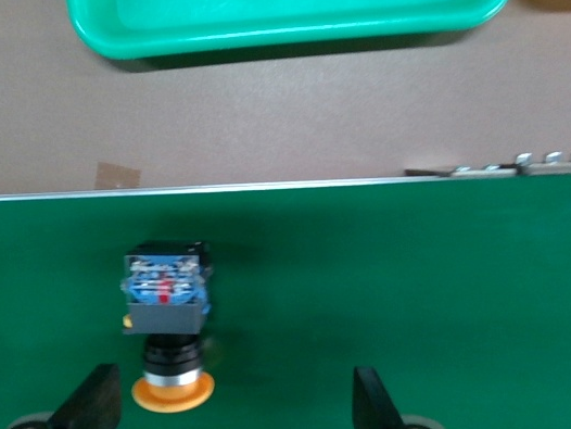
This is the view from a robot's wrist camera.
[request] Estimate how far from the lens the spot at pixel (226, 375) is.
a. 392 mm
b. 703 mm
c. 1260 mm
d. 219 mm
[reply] d
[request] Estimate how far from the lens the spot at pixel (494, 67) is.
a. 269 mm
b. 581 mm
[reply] a
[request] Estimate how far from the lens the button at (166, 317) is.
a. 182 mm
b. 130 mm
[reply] a
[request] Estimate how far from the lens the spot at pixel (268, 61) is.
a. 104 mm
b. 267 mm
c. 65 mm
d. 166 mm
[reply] b
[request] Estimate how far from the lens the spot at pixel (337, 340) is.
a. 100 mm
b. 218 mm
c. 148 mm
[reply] b
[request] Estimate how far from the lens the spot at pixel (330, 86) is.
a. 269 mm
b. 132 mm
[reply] a
